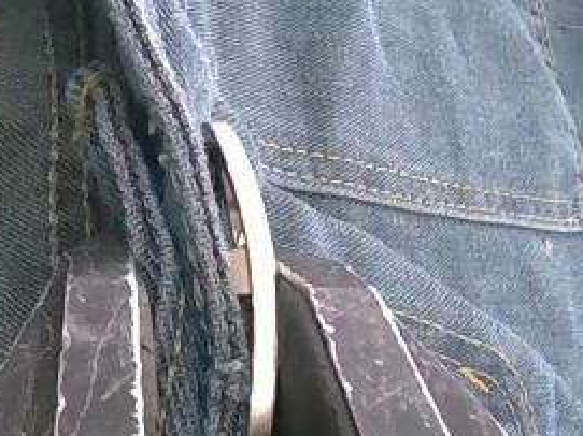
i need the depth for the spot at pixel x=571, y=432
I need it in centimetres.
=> 22.3 cm
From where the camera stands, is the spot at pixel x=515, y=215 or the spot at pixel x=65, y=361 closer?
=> the spot at pixel x=65, y=361
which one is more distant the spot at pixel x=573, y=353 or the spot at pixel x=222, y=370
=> the spot at pixel x=573, y=353
